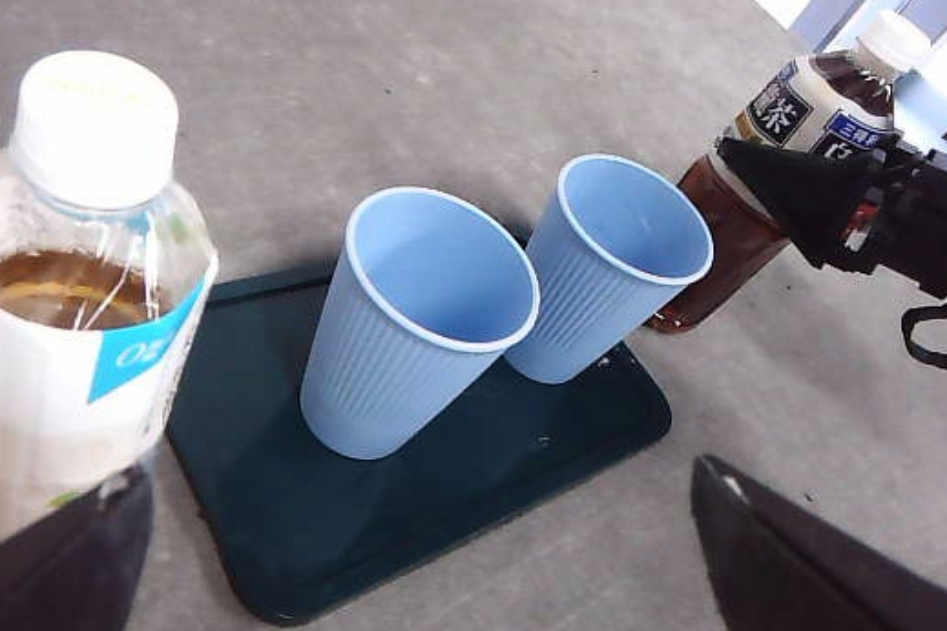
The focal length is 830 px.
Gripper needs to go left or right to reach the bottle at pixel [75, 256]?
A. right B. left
B.
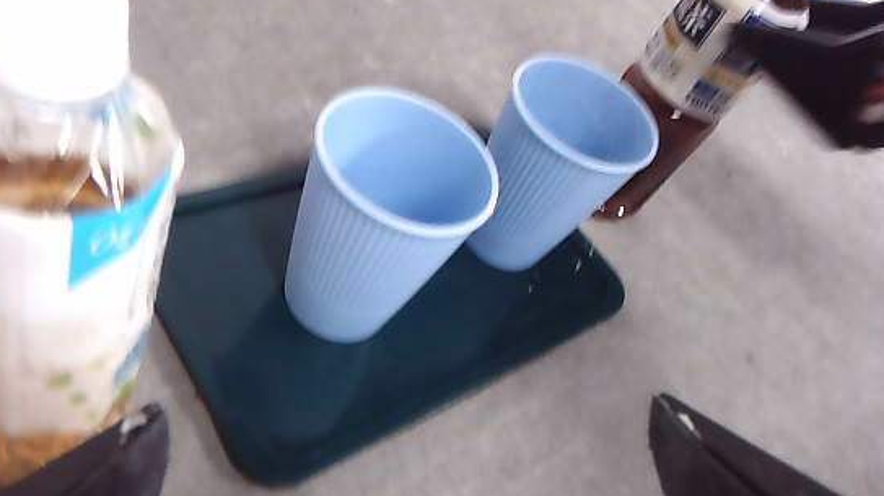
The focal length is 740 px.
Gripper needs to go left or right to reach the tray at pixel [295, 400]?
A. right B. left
B.
